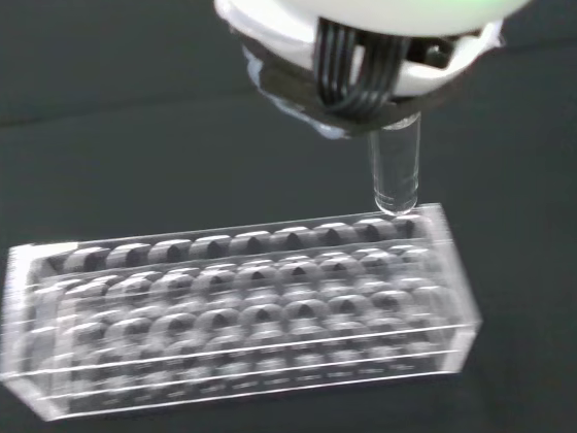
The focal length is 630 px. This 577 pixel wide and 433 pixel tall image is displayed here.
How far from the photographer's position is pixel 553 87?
539 millimetres

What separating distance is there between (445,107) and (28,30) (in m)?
0.39

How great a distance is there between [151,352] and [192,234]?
0.08m

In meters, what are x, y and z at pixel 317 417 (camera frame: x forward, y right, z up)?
(0.383, 0.018, -0.121)

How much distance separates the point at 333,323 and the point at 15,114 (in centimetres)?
32.4

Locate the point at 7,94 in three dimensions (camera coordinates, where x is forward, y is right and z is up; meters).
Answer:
(0.544, -0.239, 0.104)

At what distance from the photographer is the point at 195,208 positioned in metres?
0.47

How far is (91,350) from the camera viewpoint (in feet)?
1.32

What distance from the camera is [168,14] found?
0.60 metres

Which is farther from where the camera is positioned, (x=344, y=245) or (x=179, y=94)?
(x=179, y=94)

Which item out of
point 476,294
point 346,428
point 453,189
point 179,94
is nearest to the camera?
point 346,428

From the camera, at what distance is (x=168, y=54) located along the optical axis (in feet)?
1.87

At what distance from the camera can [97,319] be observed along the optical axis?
411 mm

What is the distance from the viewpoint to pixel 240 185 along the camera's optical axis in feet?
1.59

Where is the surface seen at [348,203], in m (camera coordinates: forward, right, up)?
(0.474, 0.046, 0.010)

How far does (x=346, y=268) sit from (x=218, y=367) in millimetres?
101

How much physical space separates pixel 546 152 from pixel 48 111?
0.41m

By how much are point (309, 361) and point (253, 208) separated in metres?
0.13

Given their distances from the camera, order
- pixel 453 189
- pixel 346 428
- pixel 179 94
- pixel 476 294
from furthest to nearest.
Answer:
pixel 179 94 → pixel 453 189 → pixel 476 294 → pixel 346 428

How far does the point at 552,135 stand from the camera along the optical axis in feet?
1.67

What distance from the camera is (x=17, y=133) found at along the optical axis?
1.702 feet

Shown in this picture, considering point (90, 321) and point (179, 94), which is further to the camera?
point (179, 94)

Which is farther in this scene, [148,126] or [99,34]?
[99,34]
